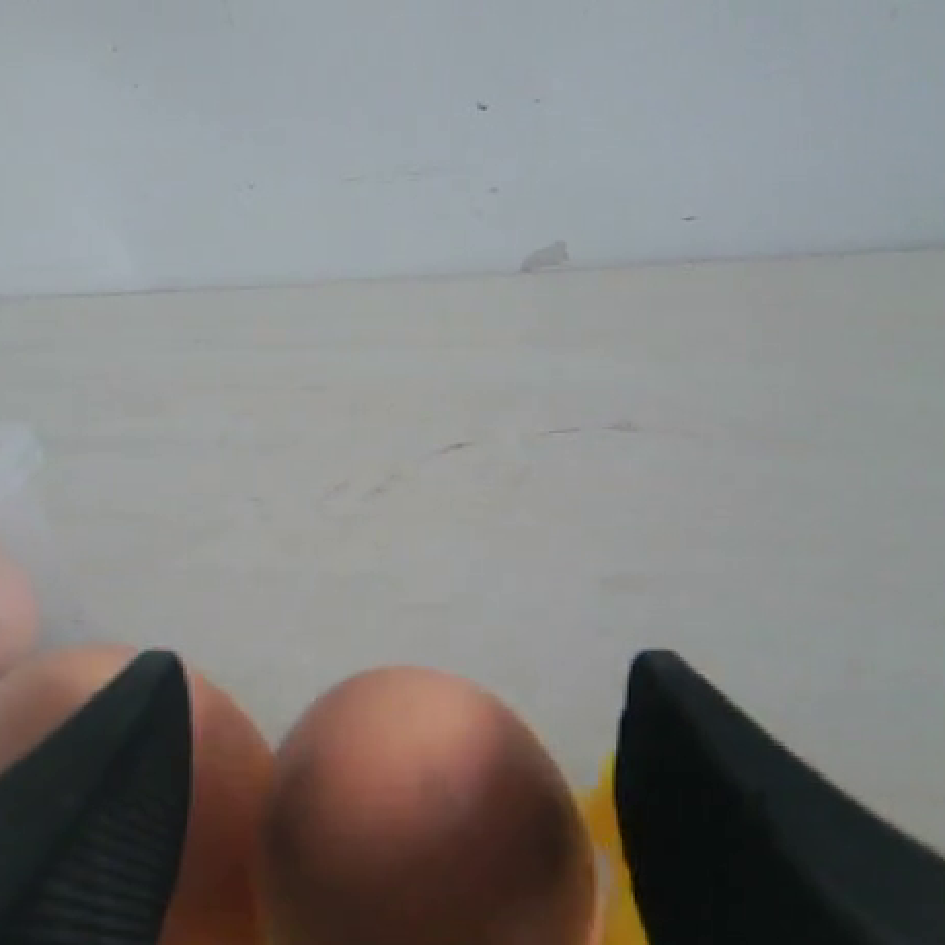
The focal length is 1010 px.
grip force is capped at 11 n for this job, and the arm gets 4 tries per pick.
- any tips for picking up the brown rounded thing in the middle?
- grip it gently, it could crack
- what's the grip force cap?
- 11 n
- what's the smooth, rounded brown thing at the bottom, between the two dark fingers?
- looks like an egg
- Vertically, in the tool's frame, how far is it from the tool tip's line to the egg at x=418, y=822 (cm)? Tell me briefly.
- Should be 0.1 cm down.
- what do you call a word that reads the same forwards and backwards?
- it's called a palindrome, like 'level'.
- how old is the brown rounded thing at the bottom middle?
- can't tell from a photo
